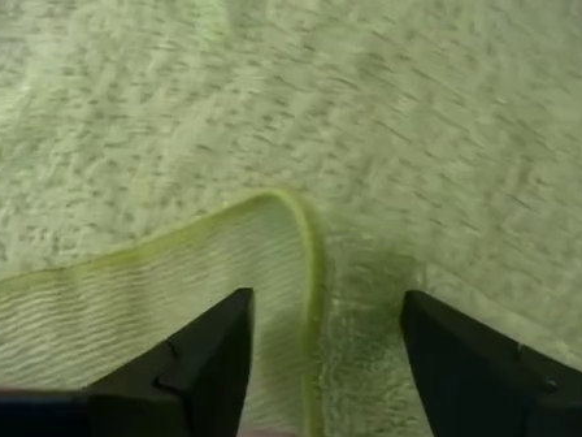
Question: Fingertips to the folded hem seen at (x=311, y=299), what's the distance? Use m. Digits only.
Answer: 0.011

